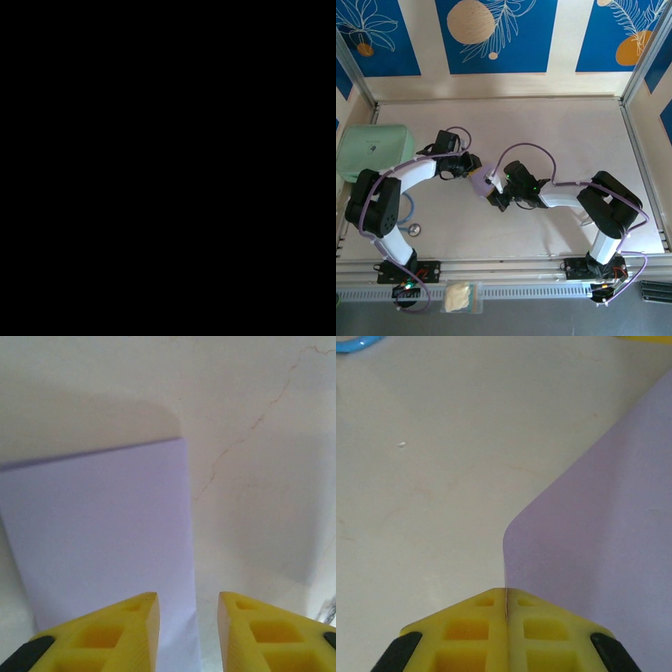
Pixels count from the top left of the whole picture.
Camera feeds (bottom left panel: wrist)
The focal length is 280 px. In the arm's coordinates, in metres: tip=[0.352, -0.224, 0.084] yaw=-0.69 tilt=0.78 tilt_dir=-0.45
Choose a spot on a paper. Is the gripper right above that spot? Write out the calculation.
Paper: at (99, 533)
Spot straight below the gripper: (97, 547)
Offset right in the image ~ 0.002 m
Offset up in the image ~ 0.007 m
Image right, in the arm's axes = (cos(yaw), sin(yaw)) = (cos(-0.69), sin(-0.69)) = (0.771, -0.637)
Image up, in the arm's axes = (-sin(yaw), cos(yaw)) = (0.637, 0.771)
Move = offset right * image right + offset up * image up = 0.002 * (0.771, -0.637) + 0.007 * (0.637, 0.771) = (0.006, 0.004) m
New position = tip + move = (0.352, -0.224) + (0.006, 0.004) = (0.358, -0.220) m
Distance to move = sqrt(0.006**2 + 0.004**2) = 0.007 m
Lined up (within 0.02 m)? 0.007 < 0.02, so yes
